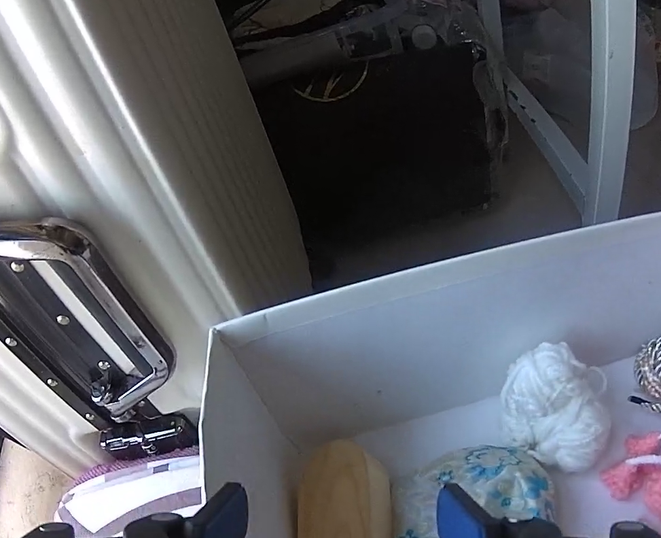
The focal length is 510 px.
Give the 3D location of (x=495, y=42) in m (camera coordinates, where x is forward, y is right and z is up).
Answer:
(0.632, 0.221, 0.325)

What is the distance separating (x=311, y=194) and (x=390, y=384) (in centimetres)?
39.4

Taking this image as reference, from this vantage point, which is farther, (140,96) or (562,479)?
(562,479)

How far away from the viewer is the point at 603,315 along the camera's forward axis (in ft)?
0.761

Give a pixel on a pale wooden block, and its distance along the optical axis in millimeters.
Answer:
[344,527], 216 millimeters

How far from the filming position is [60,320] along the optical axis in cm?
24.0

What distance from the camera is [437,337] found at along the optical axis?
22.5 cm

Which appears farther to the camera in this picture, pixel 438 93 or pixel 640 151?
pixel 640 151

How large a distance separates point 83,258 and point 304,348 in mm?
109

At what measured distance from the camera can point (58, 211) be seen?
0.672 ft

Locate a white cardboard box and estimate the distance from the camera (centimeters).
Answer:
(412, 316), 21.3 centimeters

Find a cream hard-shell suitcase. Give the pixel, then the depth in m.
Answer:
(24, 105), 0.171 m

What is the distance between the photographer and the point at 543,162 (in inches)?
28.60

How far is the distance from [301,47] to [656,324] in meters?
0.462

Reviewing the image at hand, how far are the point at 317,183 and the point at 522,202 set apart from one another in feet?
0.939

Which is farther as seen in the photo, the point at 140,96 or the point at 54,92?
the point at 140,96

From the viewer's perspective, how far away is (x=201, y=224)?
0.764ft

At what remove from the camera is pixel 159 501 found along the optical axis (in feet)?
0.910

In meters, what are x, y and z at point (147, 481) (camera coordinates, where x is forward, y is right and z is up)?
(0.288, -0.119, -0.131)

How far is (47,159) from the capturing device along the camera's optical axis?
18.8 cm

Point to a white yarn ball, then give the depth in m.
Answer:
(554, 405), 0.219 m

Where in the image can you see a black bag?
[384,139]

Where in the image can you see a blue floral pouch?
(473, 493)
